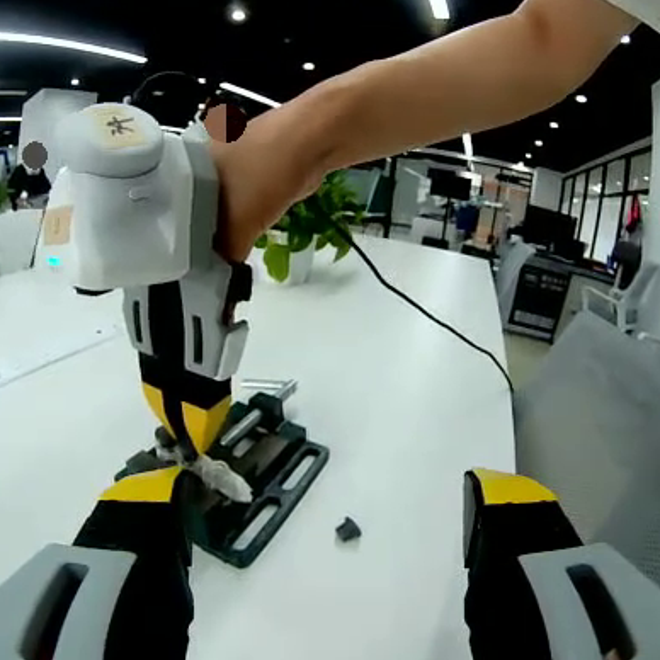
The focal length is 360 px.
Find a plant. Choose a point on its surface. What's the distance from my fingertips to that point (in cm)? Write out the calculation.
Where the fingertips would meet: pixel (331, 489), depth ≈ 11.6 cm
Plant: pixel (305, 223), depth ≈ 77.9 cm
Ahead = object depth − fingertip depth = 77.9 − 11.6 = 66.3 cm
Right of the fingertips ≈ -3.9 cm
Down from the fingertips ≈ -27.5 cm
Straight-line distance = √(ahead² + right² + down²) = √(66.3² + (-3.9)² + (-27.5)²) = 71.9 cm
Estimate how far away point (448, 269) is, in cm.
128.9
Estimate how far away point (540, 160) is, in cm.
514.2
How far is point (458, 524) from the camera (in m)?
0.25
